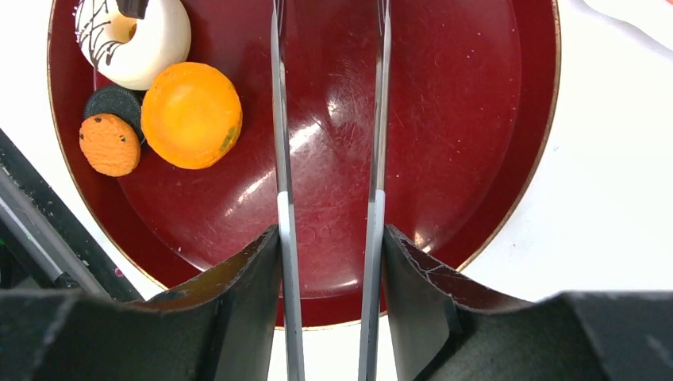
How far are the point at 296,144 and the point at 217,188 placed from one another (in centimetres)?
6.3

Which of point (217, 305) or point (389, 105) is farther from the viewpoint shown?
point (389, 105)

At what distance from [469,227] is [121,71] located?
22.7 centimetres

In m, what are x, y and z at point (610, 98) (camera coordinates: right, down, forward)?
(0.158, -0.054, 0.195)

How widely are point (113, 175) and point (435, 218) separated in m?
0.21

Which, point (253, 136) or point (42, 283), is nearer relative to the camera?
point (253, 136)

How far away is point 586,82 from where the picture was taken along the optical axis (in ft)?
0.64

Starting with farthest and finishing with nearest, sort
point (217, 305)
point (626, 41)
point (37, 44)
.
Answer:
point (37, 44), point (626, 41), point (217, 305)

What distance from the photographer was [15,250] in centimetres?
26.1

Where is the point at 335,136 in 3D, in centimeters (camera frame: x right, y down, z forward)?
(0.0, -3.5, 21.8)

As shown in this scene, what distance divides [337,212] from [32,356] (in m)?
0.19

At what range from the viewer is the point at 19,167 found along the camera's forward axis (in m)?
0.27

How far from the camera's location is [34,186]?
26.8 centimetres

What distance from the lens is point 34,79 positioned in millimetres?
248

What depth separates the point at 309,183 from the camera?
0.22 m

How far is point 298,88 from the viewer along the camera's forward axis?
21.8cm

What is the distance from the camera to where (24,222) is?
26.6cm
